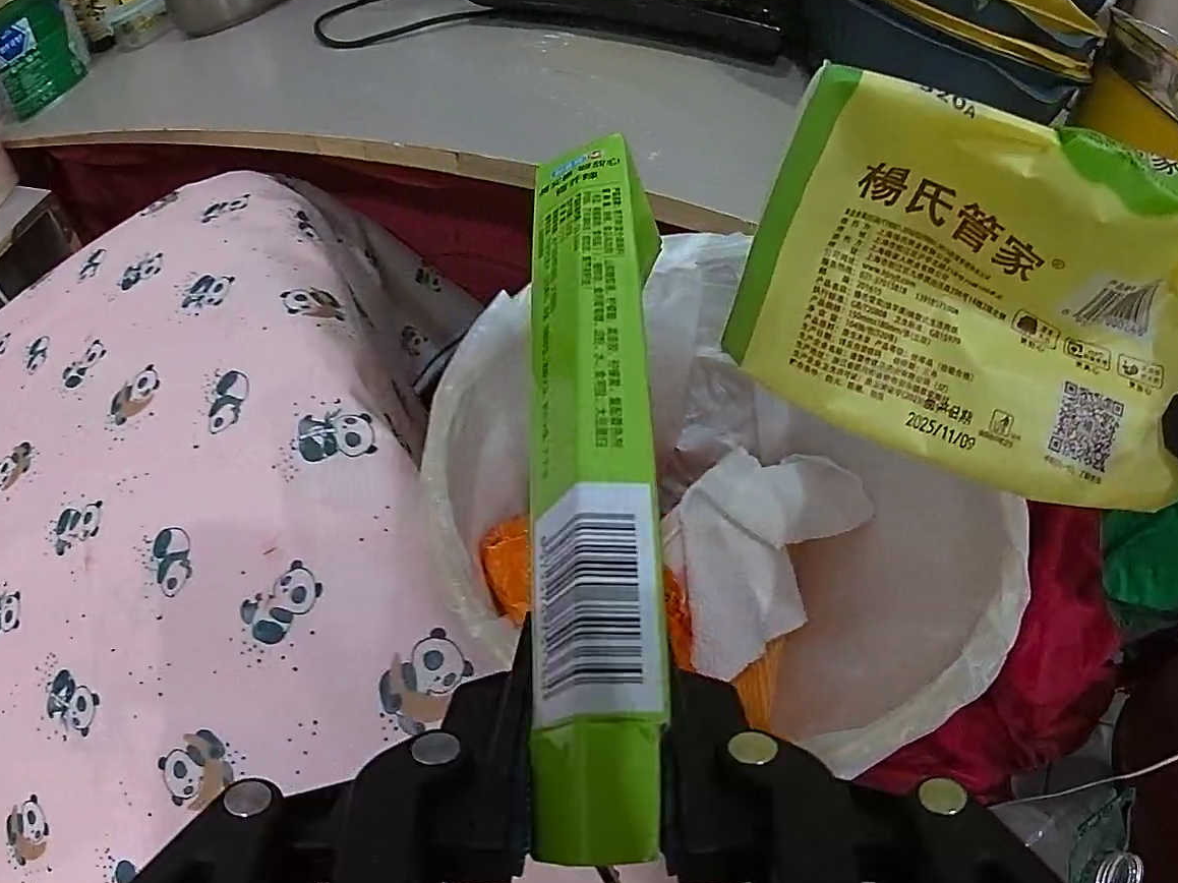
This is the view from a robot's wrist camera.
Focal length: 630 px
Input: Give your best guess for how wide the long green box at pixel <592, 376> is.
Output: 0.8 in
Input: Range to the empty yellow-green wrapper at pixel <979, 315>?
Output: 5.3 in
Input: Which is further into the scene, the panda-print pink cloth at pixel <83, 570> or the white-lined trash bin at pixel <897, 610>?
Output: the white-lined trash bin
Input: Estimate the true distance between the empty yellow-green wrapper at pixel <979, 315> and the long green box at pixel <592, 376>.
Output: 4.3 in
